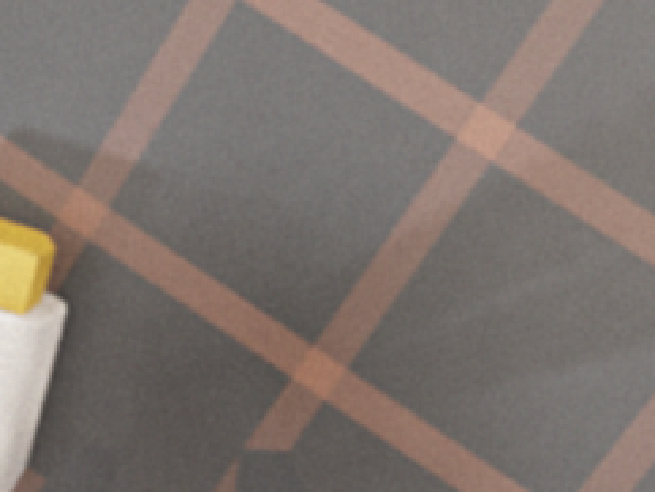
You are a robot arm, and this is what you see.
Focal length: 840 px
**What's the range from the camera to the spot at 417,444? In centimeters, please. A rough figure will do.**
13 cm

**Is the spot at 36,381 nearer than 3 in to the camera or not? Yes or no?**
no

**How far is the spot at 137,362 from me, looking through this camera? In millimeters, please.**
130 mm

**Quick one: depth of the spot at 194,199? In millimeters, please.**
124 mm

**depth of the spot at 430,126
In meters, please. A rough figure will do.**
0.12 m

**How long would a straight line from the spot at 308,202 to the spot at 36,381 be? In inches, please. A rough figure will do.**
2 in

